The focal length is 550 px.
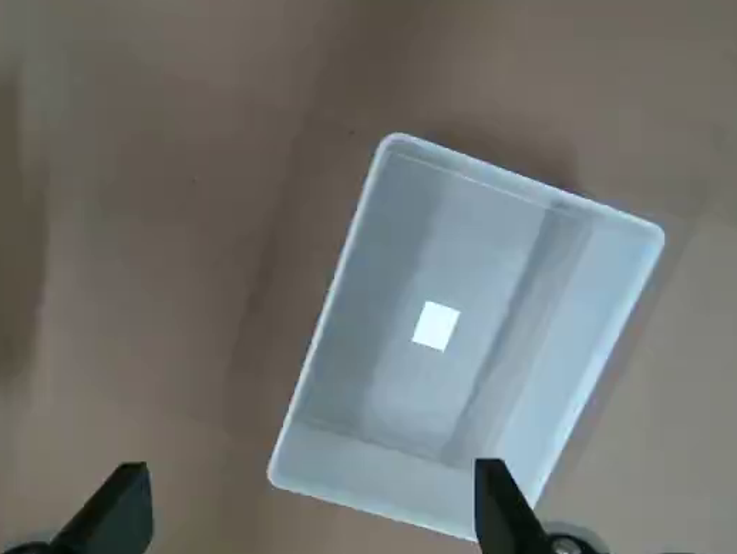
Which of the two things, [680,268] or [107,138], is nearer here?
[107,138]

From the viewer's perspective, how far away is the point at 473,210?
1.747 feet

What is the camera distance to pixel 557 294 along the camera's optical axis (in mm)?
560

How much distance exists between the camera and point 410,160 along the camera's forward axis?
0.517 metres

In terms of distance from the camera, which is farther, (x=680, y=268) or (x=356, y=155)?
(x=680, y=268)

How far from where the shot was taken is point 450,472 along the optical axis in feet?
1.968

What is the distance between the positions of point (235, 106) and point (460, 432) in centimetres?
40.2

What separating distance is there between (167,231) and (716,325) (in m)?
0.563

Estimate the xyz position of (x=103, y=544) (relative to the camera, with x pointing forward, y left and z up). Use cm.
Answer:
(11.1, 5.5, -5.5)

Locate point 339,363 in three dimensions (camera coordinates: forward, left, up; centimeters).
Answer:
(56.8, 3.0, -8.9)

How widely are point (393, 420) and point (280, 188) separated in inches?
10.61

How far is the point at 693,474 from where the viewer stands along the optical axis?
2.048ft

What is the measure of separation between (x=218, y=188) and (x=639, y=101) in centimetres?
40.0

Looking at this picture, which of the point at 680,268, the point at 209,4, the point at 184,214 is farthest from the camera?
the point at 680,268

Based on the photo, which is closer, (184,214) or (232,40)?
(232,40)

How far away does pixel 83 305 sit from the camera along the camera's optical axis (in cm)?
53.7

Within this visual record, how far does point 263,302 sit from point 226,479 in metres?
0.208

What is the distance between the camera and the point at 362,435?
1.941 ft

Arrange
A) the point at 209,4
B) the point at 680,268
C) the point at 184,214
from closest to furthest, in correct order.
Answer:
the point at 209,4 < the point at 184,214 < the point at 680,268

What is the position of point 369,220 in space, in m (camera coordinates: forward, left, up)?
(0.530, 0.000, 0.055)

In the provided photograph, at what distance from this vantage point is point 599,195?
536mm

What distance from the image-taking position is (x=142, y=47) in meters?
0.478

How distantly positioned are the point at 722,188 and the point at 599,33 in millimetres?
194
